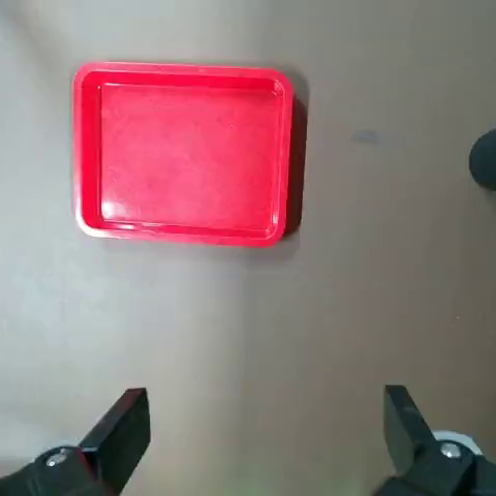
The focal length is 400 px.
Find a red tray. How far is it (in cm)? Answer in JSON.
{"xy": [183, 145], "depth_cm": 63.1}
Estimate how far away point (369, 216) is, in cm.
63.5
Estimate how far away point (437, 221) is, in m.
0.632
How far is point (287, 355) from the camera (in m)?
0.669
